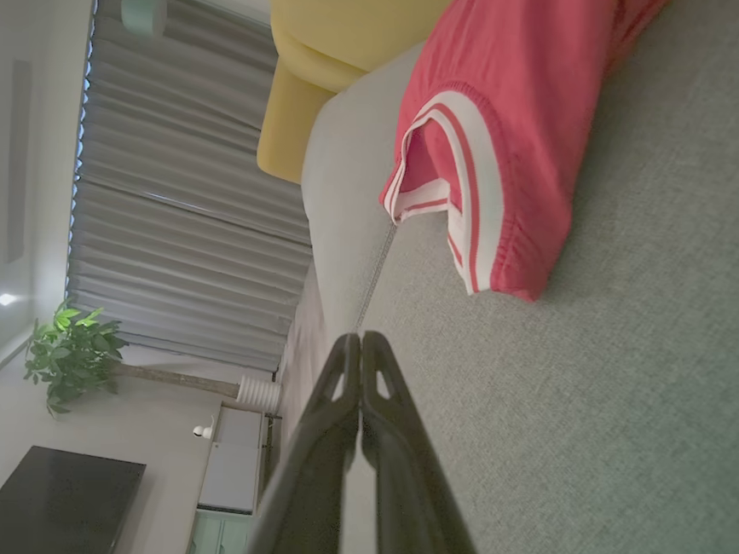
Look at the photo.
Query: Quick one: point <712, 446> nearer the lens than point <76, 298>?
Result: yes
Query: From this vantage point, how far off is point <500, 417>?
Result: That's 0.19 m.
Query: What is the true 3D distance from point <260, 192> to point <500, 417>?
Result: ~3.76 m
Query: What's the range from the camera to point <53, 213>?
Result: Around 3.49 m.
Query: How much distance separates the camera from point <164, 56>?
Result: Around 3.28 m.
